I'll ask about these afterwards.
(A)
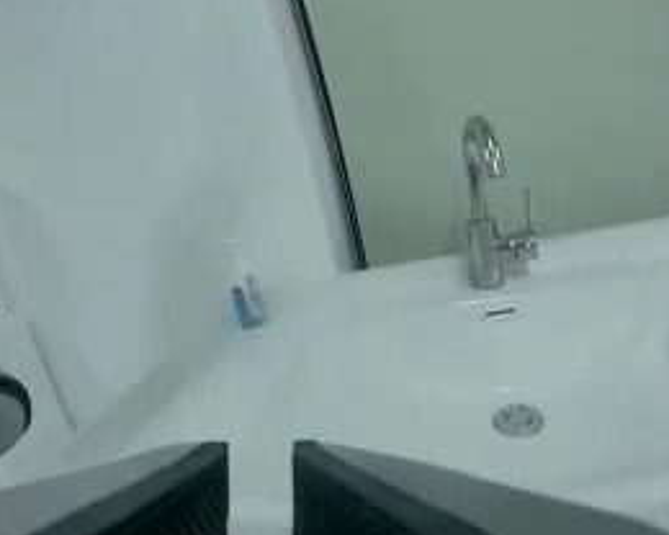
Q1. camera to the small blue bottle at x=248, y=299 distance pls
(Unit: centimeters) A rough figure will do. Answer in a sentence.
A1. The estimated depth of the small blue bottle at x=248, y=299 from the camera is 67cm.

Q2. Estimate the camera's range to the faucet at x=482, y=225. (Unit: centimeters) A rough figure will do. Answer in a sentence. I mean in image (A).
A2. The faucet at x=482, y=225 is at a depth of 59cm.

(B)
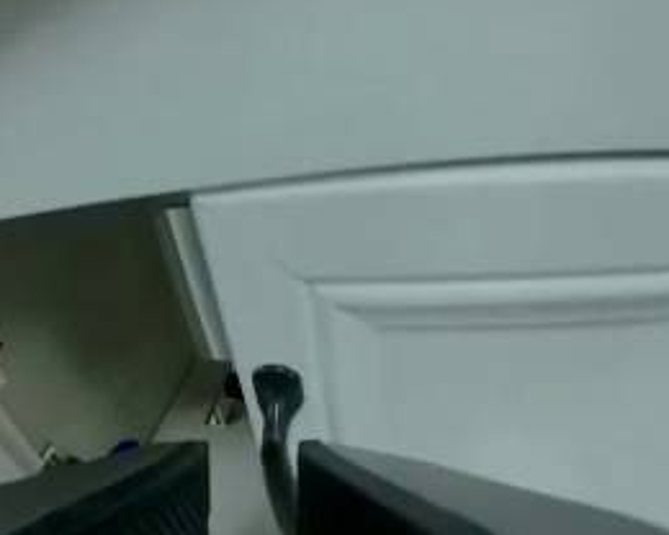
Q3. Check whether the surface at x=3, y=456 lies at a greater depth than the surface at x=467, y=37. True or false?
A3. true

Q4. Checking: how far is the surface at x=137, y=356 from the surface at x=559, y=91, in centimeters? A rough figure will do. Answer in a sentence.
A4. The distance from the surface at x=137, y=356 to the surface at x=559, y=91 is 60cm.

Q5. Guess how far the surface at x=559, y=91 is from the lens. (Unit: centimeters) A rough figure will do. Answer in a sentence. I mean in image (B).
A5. The distance between the lens and the surface at x=559, y=91 is 8cm.

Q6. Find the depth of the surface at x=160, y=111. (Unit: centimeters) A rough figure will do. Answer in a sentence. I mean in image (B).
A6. Seen from the camera, the surface at x=160, y=111 lies at a depth of 9cm.

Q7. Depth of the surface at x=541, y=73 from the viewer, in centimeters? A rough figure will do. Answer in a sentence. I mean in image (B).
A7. Relative to the camera, the surface at x=541, y=73 sits at a depth of 8cm.

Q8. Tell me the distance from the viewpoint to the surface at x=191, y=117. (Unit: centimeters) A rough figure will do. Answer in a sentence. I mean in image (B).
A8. The depth at the surface at x=191, y=117 is 9cm.

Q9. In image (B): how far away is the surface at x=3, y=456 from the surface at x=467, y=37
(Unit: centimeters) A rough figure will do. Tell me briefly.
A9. Straight-line distance, the surface at x=467, y=37 to the surface at x=3, y=456: 46cm.

